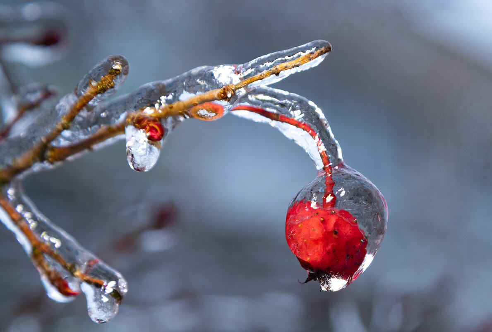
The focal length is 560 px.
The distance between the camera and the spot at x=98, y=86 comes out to 65 millimeters.
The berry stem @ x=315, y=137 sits 65 millimeters from the camera.
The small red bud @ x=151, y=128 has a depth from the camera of 63 millimeters.
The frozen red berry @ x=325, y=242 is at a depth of 63 millimeters.
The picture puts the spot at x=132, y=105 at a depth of 65 millimeters.
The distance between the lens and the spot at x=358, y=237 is 63 millimeters.
